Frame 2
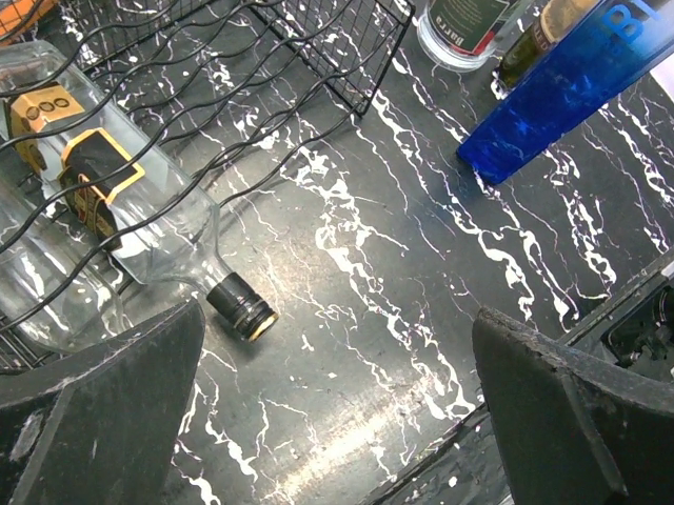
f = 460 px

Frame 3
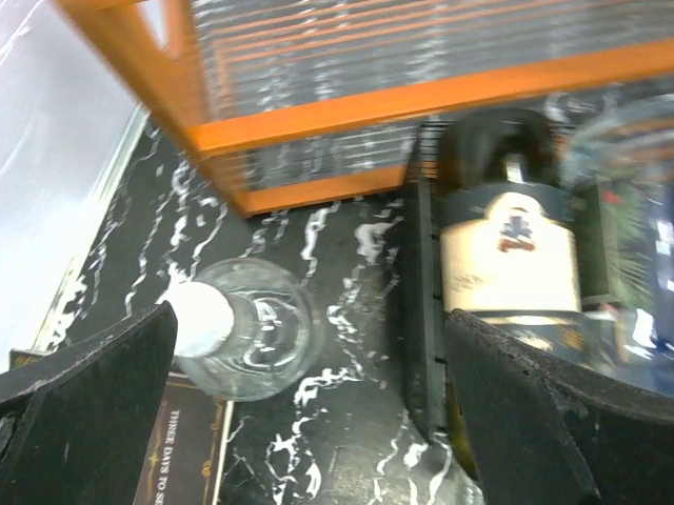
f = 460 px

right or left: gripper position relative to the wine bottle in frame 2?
right
